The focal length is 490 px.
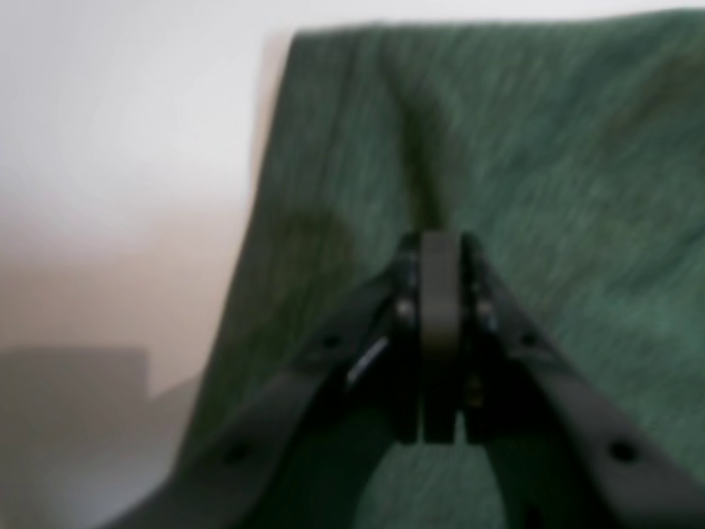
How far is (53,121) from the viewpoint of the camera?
0.149 meters

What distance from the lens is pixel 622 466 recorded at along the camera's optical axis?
2.17 inches

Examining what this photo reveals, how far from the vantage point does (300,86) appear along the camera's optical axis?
0.496 feet

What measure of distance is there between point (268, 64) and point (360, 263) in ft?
0.203

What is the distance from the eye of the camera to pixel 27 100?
0.149 metres

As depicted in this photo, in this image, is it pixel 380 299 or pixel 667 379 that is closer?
pixel 380 299

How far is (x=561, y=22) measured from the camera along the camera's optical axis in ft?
0.497

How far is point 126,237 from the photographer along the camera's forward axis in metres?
0.148

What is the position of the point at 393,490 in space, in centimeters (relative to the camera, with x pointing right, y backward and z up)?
(1.3, -15.0, -7.0)

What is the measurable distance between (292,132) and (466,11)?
6.5cm

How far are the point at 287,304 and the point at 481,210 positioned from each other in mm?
66

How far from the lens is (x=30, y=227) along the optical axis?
0.489ft

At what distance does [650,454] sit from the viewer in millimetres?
56

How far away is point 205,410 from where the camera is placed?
0.151 metres

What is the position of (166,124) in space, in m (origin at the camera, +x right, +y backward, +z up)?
(-0.050, -0.148, 0.038)

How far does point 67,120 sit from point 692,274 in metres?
0.199

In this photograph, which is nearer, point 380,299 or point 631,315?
point 380,299

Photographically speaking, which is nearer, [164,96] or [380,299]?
[380,299]

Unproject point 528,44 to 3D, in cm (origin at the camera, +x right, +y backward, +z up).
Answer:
(5.6, -15.2, 6.9)

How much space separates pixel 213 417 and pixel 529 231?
4.41 inches

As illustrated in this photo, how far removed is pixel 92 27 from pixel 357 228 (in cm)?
8.8
